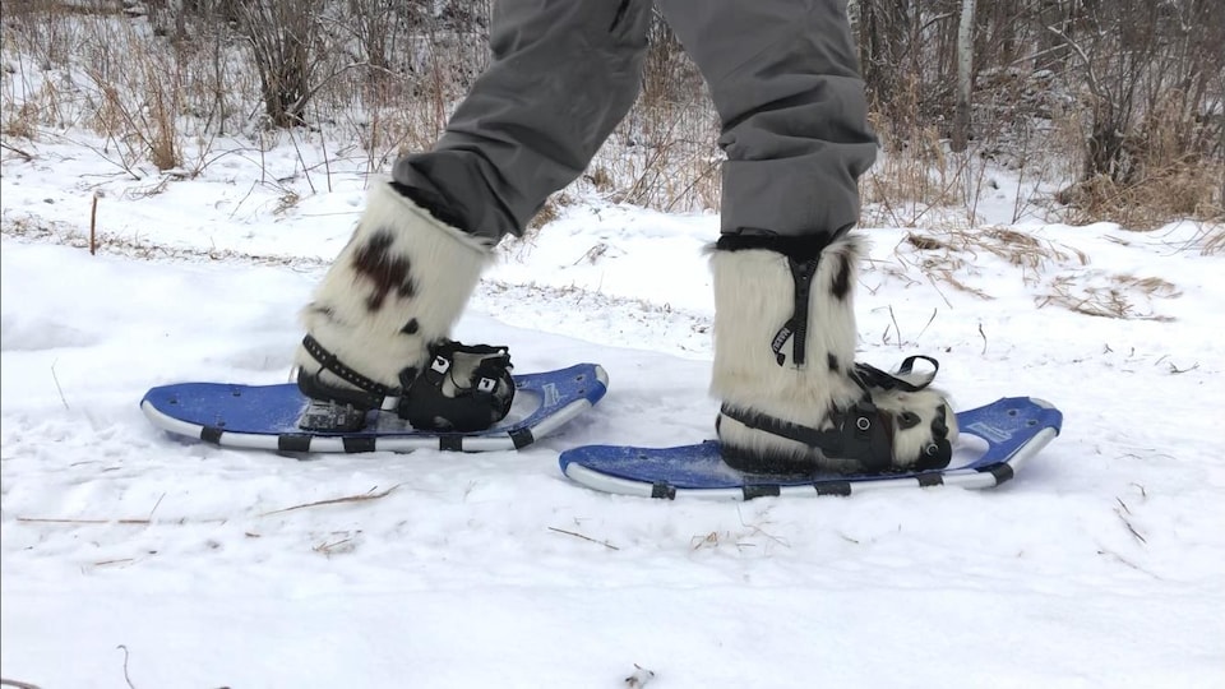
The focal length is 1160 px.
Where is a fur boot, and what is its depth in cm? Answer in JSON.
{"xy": [810, 369], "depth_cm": 146.3}
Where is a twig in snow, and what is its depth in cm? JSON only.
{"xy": [337, 500], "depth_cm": 133.4}
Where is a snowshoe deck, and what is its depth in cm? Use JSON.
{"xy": [713, 477], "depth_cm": 150.3}
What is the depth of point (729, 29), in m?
1.42
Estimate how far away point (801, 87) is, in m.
1.41
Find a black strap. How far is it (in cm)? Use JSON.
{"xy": [837, 439], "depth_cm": 148.7}
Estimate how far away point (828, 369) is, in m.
1.48
